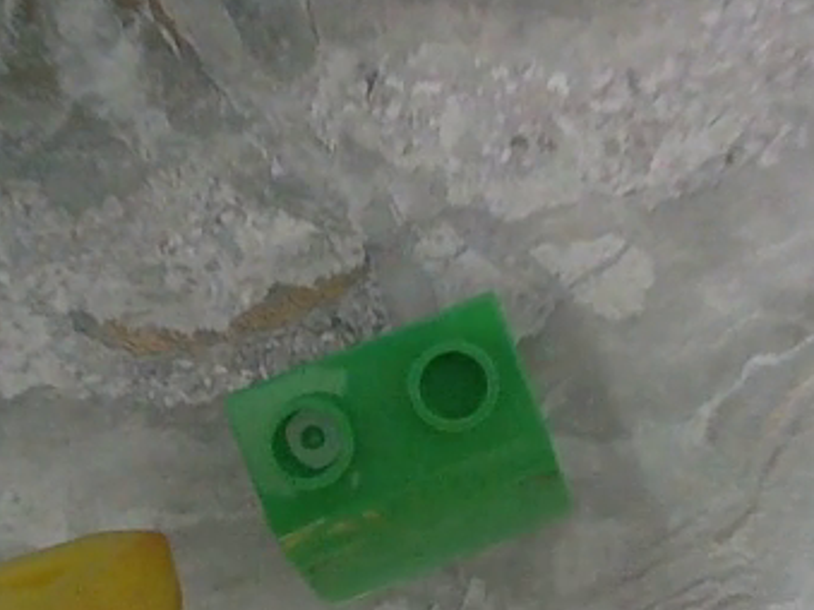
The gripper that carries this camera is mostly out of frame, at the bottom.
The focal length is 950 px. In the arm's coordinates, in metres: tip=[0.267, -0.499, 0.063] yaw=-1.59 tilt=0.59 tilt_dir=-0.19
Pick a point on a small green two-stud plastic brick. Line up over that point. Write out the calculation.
Small green two-stud plastic brick: pixel (392, 447)
Going straight down, the gripper lands at: (521, 541)
Gap right in the picture ~ -0.015 m
Gap up in the picture ~ 0.013 m
Picture right, in the arm's axes = (cos(yaw), sin(yaw)) = (cos(-1.59), sin(-1.59)) = (-0.019, -1.000)
Picture up, in the arm's axes = (-sin(yaw), cos(yaw)) = (1.000, -0.019)
Move = gap right * picture right + gap up * picture up = -0.015 * (-0.019, -1.000) + 0.013 * (1.000, -0.019) = (0.013, 0.015) m
Target = tip + move = (0.267, -0.499) + (0.013, 0.015) = (0.280, -0.484) m
Length of the move = sqrt(0.013**2 + 0.015**2) = 0.01985 m
Lined up to begin with (within 0.02 m)? 0.01985 < 0.02, so yes
